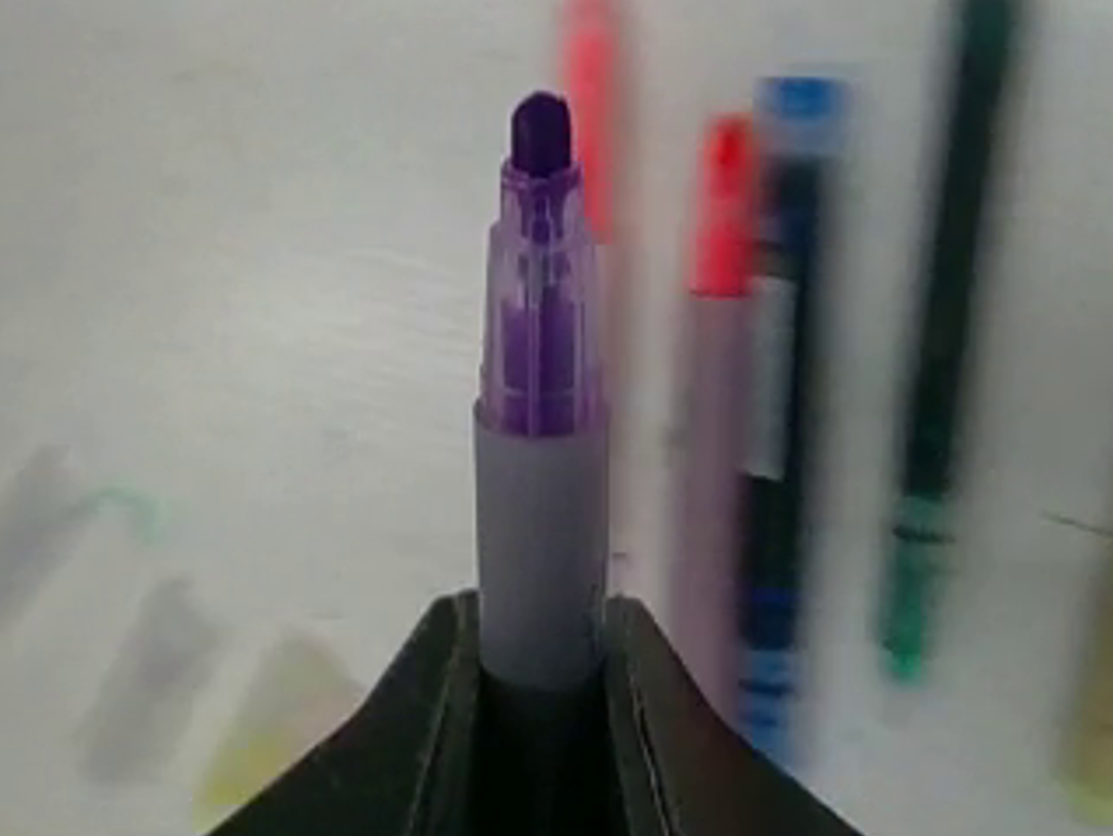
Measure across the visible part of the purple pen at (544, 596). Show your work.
Real span ~ 1.0 cm
Edges: (481, 596), (603, 596)
Span in pixels = 603 - 481 = 122 px
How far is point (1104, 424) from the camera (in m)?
0.191
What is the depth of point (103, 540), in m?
0.258
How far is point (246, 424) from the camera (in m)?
0.241
